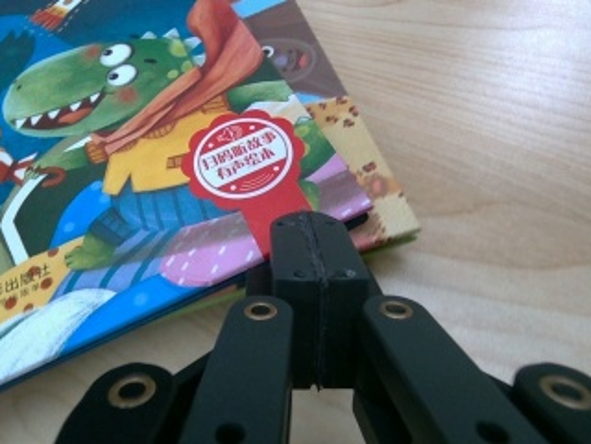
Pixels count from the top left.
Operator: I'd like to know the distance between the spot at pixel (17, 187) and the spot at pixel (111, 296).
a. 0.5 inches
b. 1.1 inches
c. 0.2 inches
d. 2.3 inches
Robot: d
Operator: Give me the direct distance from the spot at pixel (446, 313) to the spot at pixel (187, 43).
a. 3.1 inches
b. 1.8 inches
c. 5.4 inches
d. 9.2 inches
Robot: c
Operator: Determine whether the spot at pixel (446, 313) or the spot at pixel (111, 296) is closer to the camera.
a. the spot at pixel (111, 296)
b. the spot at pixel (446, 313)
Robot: a
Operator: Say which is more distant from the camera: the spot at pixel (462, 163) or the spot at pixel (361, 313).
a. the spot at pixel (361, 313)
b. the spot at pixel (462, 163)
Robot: b
